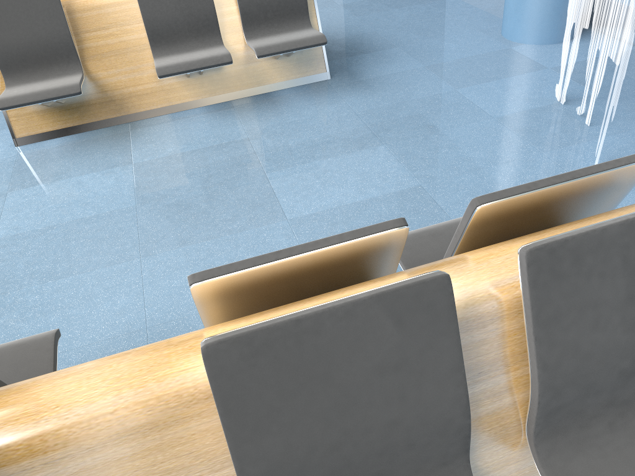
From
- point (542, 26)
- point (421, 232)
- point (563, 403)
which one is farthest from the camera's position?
point (542, 26)

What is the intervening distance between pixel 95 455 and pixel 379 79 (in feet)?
11.6

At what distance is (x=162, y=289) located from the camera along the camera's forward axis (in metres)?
2.46

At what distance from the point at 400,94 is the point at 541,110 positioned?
3.05 ft

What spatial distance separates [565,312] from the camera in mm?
1146

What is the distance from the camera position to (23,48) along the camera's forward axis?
3.56 metres

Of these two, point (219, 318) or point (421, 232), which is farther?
point (421, 232)

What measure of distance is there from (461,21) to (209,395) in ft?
15.4

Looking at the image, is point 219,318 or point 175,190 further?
point 175,190

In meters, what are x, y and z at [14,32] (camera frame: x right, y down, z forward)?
(-1.94, -1.32, 3.52)

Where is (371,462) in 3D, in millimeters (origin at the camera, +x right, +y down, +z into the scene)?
(110, 459, 1125)

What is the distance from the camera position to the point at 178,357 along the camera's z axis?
43.1 inches

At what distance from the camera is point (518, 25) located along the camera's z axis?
431cm

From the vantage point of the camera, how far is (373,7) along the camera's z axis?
5.52m

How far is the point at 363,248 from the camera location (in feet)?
4.00

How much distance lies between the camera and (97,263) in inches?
104

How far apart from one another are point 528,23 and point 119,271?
11.6 feet

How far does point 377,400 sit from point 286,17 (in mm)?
3443

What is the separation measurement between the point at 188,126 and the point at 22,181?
1.09m

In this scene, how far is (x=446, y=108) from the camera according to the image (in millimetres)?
3592

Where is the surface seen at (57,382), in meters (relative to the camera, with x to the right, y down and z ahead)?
(-0.51, 0.28, 1.08)

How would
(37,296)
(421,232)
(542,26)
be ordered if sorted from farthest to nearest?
1. (542,26)
2. (37,296)
3. (421,232)

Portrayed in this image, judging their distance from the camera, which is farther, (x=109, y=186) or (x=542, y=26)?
(x=542, y=26)
